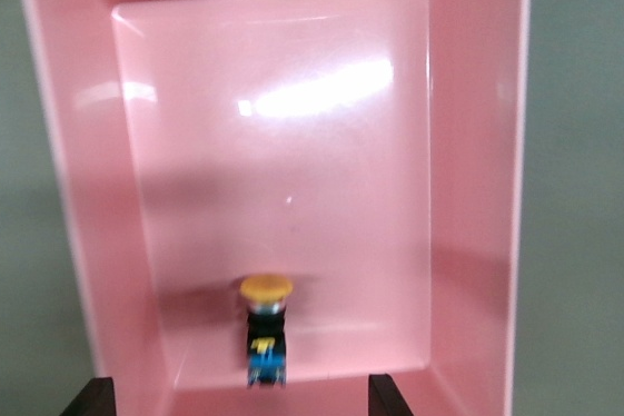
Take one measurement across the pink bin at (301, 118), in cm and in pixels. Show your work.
Physical span: about 24.1 cm
Edges: (68, 224), (517, 224)
Span in the image = 517 - 68 = 449 px
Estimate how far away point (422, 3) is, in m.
0.292
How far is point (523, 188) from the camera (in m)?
0.327
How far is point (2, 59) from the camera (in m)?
0.299
